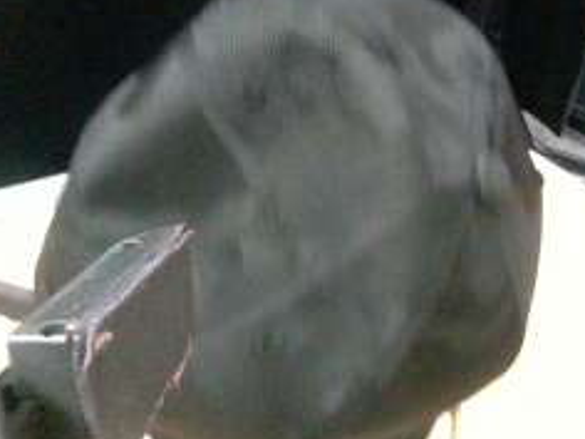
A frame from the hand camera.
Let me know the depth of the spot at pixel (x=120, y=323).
0.07 metres.
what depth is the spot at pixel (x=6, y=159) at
1.25 metres.
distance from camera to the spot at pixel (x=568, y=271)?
0.42 metres.
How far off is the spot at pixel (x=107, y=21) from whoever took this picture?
1.13 metres.
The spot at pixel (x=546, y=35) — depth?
1.41 metres.
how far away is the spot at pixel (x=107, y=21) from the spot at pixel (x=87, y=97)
0.17 metres.
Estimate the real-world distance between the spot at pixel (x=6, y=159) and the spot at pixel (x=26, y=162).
0.04 metres.
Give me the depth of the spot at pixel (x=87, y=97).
1.22 metres.
